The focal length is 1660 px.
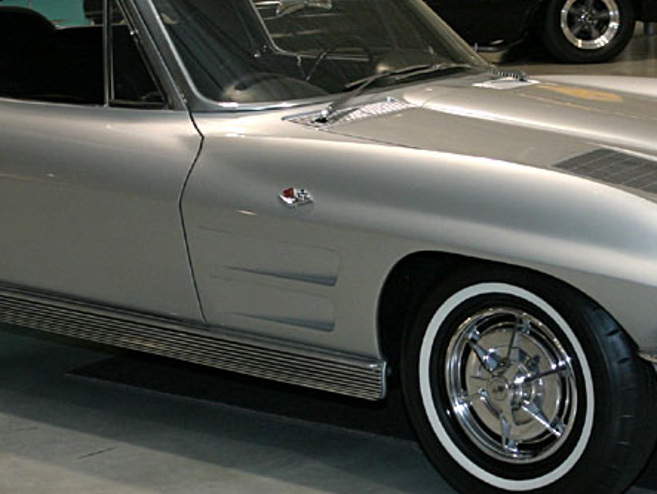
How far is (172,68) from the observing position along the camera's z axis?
4.61 metres

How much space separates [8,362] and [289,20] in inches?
60.8

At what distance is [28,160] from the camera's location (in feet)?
15.5

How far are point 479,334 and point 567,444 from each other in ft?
1.09

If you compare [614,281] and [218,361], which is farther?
[218,361]

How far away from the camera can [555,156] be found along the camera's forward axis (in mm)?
4033

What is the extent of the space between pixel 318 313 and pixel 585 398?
75cm

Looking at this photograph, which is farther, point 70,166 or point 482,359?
point 70,166

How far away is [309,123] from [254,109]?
0.20m

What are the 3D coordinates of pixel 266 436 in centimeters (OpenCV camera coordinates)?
(-17, 53, 461)

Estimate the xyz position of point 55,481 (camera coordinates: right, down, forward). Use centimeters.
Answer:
(-71, 61, 437)

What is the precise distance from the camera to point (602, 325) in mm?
3696

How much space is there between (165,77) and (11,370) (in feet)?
4.24

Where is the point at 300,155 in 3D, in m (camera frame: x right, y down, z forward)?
(-0.07, -0.23, 4.22)

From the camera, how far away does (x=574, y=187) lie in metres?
3.80

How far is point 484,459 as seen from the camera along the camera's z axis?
13.0 ft

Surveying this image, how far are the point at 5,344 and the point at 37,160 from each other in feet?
3.79

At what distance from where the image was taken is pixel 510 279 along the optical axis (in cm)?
381

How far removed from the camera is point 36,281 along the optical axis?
480 centimetres

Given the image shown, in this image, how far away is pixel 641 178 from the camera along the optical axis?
3.92 m
